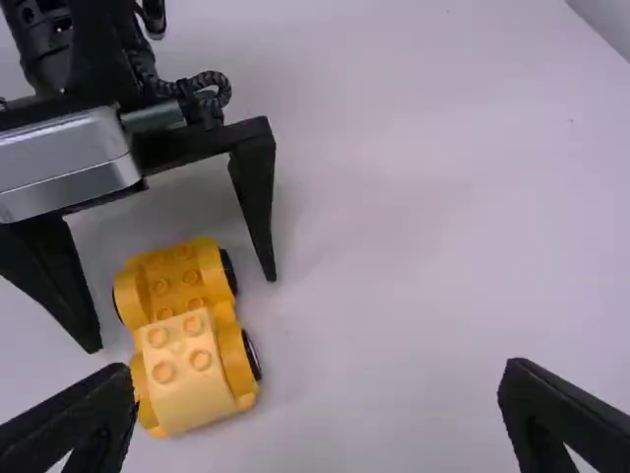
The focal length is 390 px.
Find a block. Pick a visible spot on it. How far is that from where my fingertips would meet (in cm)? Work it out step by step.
Where the fingertips would meet: at (319, 382), depth ≈ 9.5 cm
Block: at (182, 378), depth ≈ 16.6 cm
Ahead = object depth - fingertip depth = 16.6 - 9.5 = 7.1 cm
Right of the fingertips ≈ -5.9 cm
Down from the fingertips ≈ 2.5 cm
Distance = sqrt(ahead^2 + right^2 + down^2) = sqrt(7.1^2 + (-5.9)^2 + 2.5^2) = 9.6 cm
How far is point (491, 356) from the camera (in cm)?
21.2
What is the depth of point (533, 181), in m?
0.26
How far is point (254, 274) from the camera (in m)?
0.23
